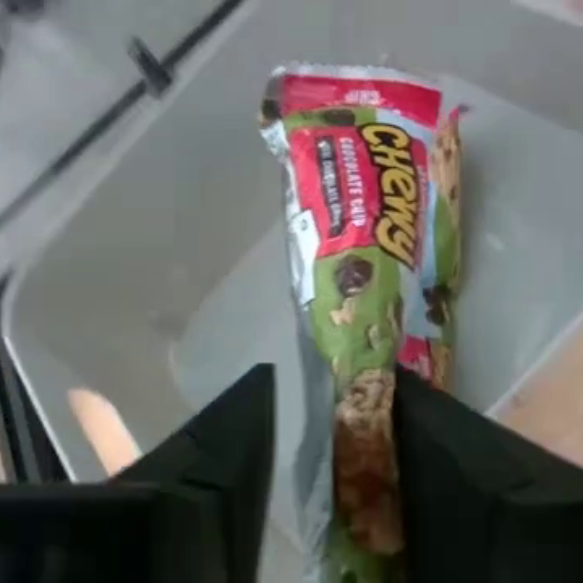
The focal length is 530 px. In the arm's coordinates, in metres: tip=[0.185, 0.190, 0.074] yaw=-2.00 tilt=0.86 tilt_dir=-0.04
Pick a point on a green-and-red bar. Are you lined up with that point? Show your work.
Green-and-red bar: pixel (371, 243)
Where the gripper would land if lowered straight down: (329, 388)
Offset right in the picture ≈ 0.015 m
Offset up in the picture ≈ 0.022 m
Picture right, in the arm's axes = (cos(yaw), sin(yaw)) = (cos(-2.00), sin(-2.00)) = (-0.416, -0.909)
Picture up, in the arm's axes = (-sin(yaw), cos(yaw)) = (0.909, -0.416)
Move = offset right × picture right + offset up × picture up = 0.015 × (-0.416, -0.909) + 0.022 × (0.909, -0.416) = (0.014, -0.023) m
New position = tip + move = (0.185, 0.190) + (0.014, -0.023) = (0.199, 0.167) m
Distance to move = √(0.014² + (-0.023)²) = 0.027 m
Lined up (within 0.02 m)? 0.027 ≥ 0.02, so no
